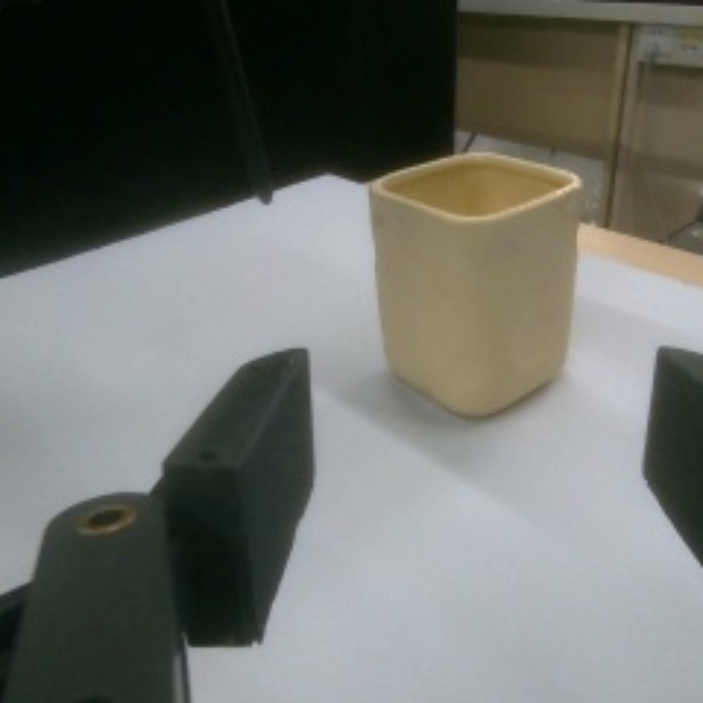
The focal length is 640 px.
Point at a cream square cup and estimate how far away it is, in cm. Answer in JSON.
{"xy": [490, 300], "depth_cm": 28.3}
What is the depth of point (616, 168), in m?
1.73
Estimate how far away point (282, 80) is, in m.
0.91
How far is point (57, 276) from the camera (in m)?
0.48
